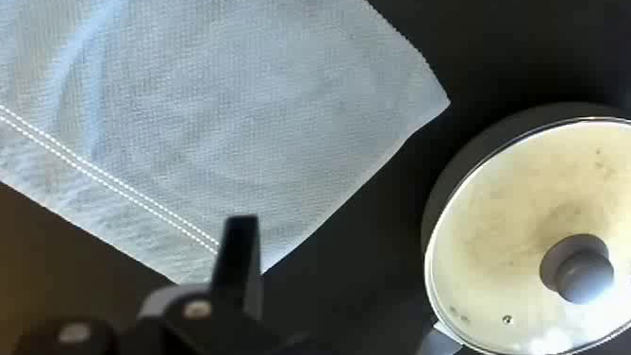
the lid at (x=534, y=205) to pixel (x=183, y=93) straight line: 14.5 inches
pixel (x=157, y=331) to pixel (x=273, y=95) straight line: 20.7 inches
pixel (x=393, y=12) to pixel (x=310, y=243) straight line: 9.7 inches
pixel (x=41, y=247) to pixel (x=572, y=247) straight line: 19.9 inches
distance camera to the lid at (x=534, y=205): 28.0 inches
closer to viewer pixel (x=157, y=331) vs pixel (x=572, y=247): pixel (x=157, y=331)
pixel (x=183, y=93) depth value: 24.4 inches
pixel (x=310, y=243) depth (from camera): 28.0 inches
